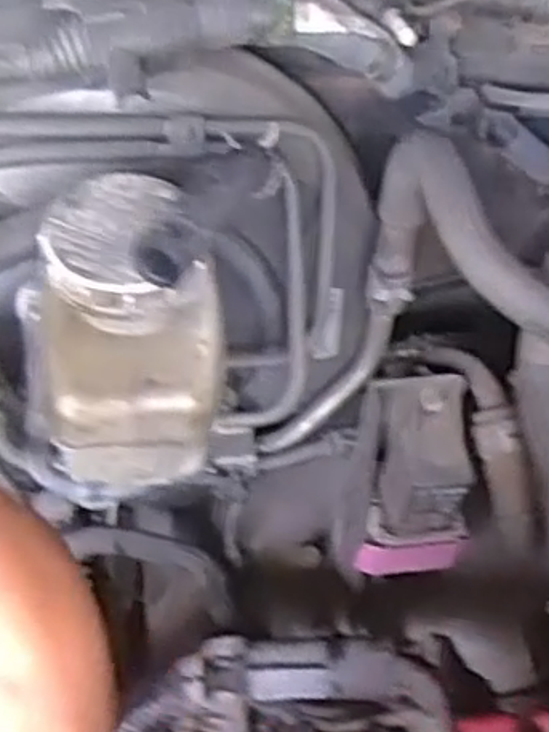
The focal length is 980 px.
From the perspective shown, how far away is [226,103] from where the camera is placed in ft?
1.400

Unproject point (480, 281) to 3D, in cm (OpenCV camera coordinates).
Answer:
(7.5, -3.0, 35.9)

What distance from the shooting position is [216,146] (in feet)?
1.354

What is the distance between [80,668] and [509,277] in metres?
0.240

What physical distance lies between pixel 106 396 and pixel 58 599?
0.168 meters

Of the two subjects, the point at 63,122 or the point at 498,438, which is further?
the point at 498,438

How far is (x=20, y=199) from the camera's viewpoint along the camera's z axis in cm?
42.6

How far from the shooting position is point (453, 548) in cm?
48.2

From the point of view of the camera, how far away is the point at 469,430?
1.520 feet

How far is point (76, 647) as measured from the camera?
0.539 ft

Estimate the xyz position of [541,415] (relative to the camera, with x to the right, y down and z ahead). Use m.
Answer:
(0.113, 0.022, 0.417)

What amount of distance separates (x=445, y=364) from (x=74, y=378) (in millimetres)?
214

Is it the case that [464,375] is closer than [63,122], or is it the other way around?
[63,122]

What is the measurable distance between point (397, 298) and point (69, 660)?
321 millimetres

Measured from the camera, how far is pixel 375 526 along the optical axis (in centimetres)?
48.4

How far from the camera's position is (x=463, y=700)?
41.9 cm

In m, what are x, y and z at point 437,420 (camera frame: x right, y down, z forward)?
(0.076, 0.026, 0.459)

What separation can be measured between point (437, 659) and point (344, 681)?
0.048 meters

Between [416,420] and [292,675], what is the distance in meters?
0.135

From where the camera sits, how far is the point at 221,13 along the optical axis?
0.383m
